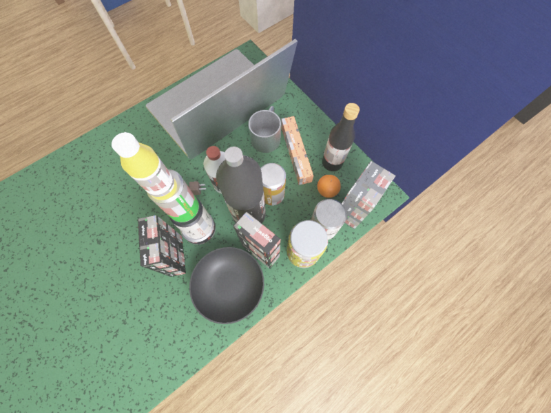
**Question:** I'm wondering how far the bowl at (226, 286) is from the bottle at (242, 185). Answer in mm.
**Answer:** 300 mm

**Question:** I'm wondering how far the can at (273, 183) is from the surface at (131, 91). Answer in mm.
**Answer:** 1412 mm

**Question:** I'm wondering how far the surface at (431, 270) is from the surface at (266, 171). Answer in mm.
**Answer:** 1035 mm

